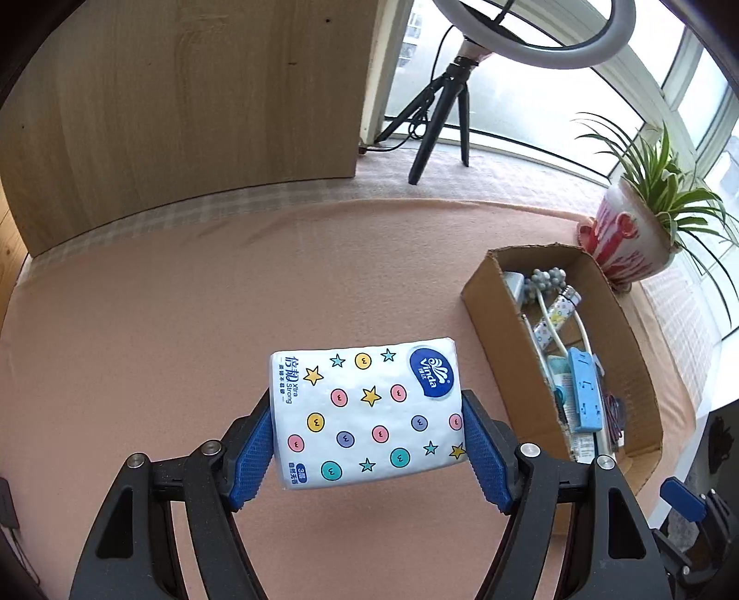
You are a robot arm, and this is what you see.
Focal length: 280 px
> Do you think pixel [538, 135] or pixel [219, 482] is closer to the camera?
Pixel [219, 482] is in front.
> Give me the depth of pixel [179, 341].
Maybe 19.4 centimetres.
> Estimate the distance between the camera and pixel [314, 414].
Pixel [314, 414] sits about 9.2 centimetres away.
